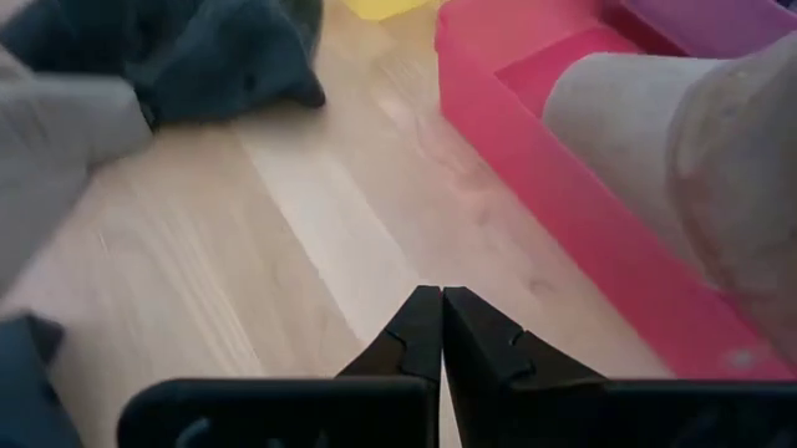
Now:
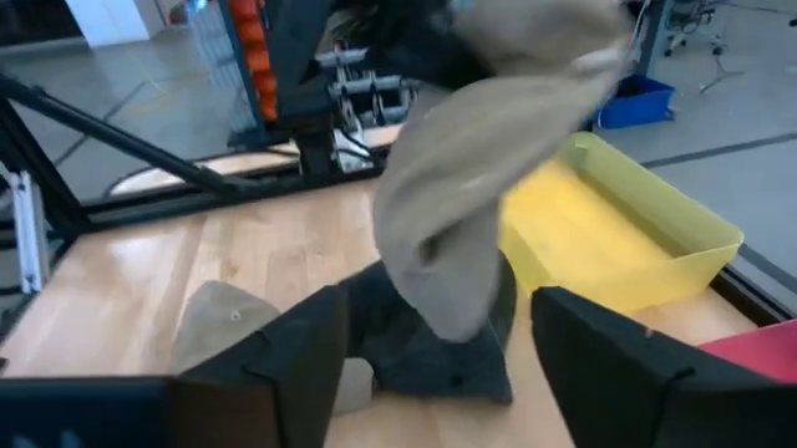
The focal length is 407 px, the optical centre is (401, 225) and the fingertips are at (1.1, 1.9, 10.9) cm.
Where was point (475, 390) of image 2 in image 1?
[272, 89]
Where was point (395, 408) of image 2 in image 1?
[186, 139]
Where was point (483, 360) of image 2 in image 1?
[266, 39]
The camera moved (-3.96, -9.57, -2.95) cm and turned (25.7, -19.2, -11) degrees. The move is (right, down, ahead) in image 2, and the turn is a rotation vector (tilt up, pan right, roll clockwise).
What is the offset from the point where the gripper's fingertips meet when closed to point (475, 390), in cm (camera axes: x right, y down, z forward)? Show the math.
Match in image 1: (272, 89)
Lens distortion: small
With the camera's turn undone = (272, 89) rotated by (-25.7, 19.2, 11) degrees = (425, 271)
Disparity in y = 271 − 390 = -119 px
Pixels from centre = 271 − 225 = 46 px
Depth = (focal length × move down − pixels from centre × move ahead) ÷ disparity = (407 × (-9.57) − 46 × (-2.95)) ÷ (-119) = (-3894.99 − (-135.7)) ÷ (-119) = -3759.29 ÷ (-119) = 31.6 cm
Right of the camera = (x − centre x) × depth ÷ focal length = (475 − 401) × 31.6 ÷ 407 = 5.7 cm
Down from the camera = (y − centre y) × depth ÷ focal length = (390 − 225) × 31.6 ÷ 407 = 12.8 cm
Offset = (right, down, depth) − fingertips = (5.7, 12.8, 31.6) − (1.1, 1.9, 10.9) = (4.6, 10.9, 20.7) cm
Would the fingertips close on that exact spot? no
